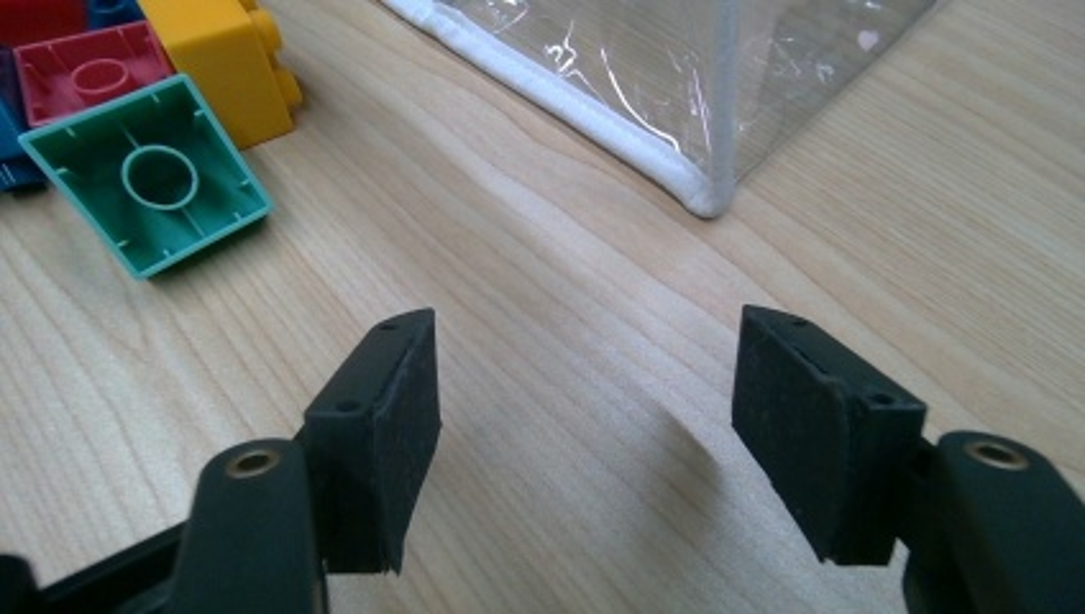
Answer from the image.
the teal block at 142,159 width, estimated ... 3.2cm
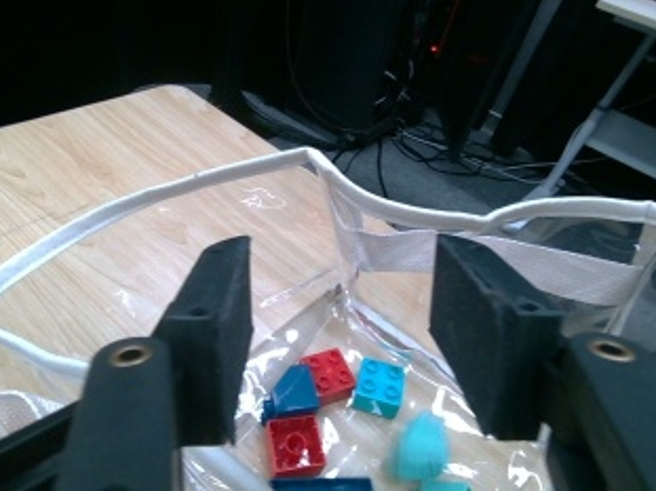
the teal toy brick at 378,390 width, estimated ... 3.1cm
